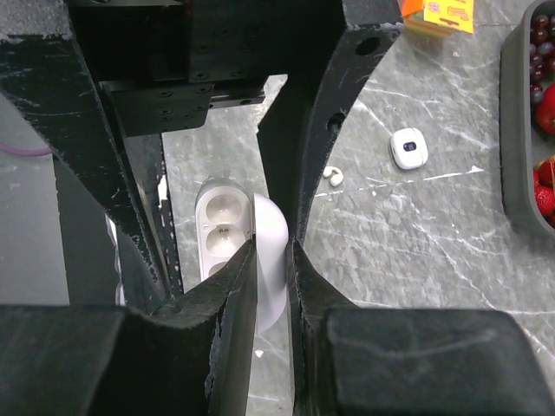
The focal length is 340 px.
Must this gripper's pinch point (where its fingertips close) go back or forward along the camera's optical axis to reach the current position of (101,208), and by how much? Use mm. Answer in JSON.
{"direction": "forward", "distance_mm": 232}

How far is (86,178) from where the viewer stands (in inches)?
4.25

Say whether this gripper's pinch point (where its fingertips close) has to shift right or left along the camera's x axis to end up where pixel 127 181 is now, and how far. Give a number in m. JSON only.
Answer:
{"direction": "left", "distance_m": 0.048}

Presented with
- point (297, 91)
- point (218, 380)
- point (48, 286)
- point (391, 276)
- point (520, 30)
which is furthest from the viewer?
point (520, 30)

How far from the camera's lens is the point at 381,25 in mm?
96

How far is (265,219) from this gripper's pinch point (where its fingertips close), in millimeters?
19

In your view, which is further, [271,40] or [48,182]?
[48,182]

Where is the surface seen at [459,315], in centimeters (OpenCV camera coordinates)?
(1.7, 1.1, 3.3)

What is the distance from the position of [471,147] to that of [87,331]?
0.546m

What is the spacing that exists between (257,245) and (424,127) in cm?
42.1

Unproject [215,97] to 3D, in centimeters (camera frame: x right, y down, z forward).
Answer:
(-3.3, -5.2, 16.2)

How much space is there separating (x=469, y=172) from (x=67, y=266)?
0.524m

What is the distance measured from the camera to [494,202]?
1.578 feet

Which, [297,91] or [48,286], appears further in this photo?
[48,286]

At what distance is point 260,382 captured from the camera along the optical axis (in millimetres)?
390

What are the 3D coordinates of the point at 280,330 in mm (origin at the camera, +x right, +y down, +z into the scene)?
(-4, 147, 402)

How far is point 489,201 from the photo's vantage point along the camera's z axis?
479 mm

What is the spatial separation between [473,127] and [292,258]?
18.93 inches

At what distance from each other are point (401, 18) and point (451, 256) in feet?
1.392

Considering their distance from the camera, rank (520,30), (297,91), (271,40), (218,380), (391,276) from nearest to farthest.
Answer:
1. (218,380)
2. (271,40)
3. (297,91)
4. (391,276)
5. (520,30)

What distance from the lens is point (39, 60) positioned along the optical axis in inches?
2.89

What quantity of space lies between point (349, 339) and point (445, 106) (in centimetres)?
53.4

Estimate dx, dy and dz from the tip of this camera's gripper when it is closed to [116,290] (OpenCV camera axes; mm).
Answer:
(-178, 74, 223)

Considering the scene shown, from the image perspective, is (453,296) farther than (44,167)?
Yes

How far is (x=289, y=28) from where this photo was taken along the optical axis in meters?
0.107

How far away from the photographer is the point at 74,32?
0.072 m

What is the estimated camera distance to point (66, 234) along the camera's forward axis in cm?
37.1
